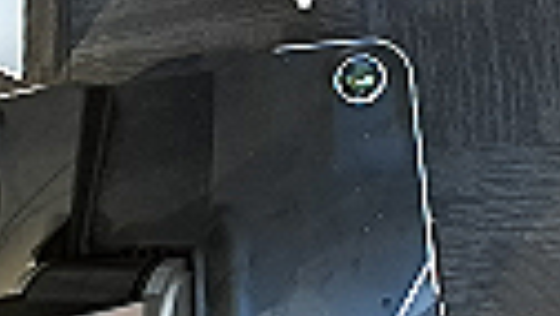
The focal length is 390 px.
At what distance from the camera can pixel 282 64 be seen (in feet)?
1.522

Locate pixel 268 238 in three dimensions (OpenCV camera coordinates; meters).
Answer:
(-0.012, 0.086, 0.413)

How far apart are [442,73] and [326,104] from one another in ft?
1.107

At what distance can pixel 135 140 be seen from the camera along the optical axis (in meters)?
0.528

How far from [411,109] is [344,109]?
6.9cm

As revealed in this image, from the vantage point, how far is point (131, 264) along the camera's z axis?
383 millimetres

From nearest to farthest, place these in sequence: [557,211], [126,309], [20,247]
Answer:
[126,309] < [20,247] < [557,211]

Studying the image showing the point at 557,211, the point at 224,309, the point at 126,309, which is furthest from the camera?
the point at 557,211

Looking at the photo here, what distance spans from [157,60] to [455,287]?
701 millimetres

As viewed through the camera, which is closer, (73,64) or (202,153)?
(202,153)

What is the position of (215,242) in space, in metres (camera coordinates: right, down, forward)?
(-0.071, 0.094, 0.424)

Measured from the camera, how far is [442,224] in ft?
2.102

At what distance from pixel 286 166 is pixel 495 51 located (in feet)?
1.501

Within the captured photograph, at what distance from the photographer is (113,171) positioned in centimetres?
51.8

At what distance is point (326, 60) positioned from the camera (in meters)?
0.450

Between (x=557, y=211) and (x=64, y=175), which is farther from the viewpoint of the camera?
(x=557, y=211)

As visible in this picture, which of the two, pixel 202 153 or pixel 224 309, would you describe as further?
pixel 202 153

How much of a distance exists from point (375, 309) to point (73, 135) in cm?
43.0

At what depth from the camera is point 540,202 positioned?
2.013 ft

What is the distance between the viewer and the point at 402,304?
368 millimetres

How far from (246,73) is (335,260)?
0.242 m

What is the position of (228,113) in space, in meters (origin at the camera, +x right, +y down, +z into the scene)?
(-0.061, -0.053, 0.466)

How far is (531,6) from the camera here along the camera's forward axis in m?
0.656
